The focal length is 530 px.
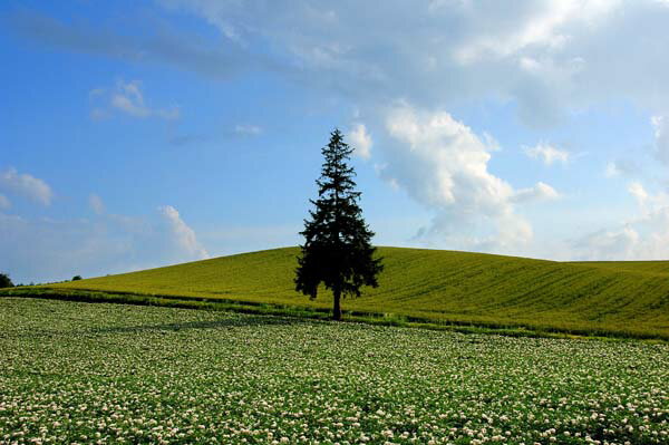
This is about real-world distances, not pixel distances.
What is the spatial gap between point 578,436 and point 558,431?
26.7 inches

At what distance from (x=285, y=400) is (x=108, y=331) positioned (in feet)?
101

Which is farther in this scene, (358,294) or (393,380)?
(358,294)

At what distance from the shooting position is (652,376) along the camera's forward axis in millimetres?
25203

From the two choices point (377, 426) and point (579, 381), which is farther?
point (579, 381)

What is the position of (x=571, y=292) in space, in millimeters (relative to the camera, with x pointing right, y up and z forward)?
(30492, -9040, 67688)

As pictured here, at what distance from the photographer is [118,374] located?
2734 cm

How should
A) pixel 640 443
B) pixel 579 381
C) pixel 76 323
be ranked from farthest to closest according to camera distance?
pixel 76 323 → pixel 579 381 → pixel 640 443

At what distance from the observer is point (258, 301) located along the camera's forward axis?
64688mm

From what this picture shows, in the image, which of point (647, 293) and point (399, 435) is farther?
point (647, 293)

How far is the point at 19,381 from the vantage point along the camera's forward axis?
2559 centimetres

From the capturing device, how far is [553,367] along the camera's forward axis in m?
28.8

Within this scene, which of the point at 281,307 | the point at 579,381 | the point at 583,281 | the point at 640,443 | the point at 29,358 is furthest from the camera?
the point at 583,281

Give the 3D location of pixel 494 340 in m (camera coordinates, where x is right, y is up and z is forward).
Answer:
(12.79, -9.45, 42.03)

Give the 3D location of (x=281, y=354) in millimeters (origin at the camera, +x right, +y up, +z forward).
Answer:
(-3354, -8333, 33312)

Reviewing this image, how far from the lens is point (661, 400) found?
60.7ft

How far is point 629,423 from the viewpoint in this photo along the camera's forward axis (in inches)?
619

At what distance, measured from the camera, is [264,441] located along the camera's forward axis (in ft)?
48.1

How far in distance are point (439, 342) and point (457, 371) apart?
44.4 feet

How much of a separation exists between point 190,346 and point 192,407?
19059mm

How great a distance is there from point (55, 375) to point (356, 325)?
96.1 ft

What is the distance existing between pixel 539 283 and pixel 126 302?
55.6 metres

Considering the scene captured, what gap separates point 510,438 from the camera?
1472cm
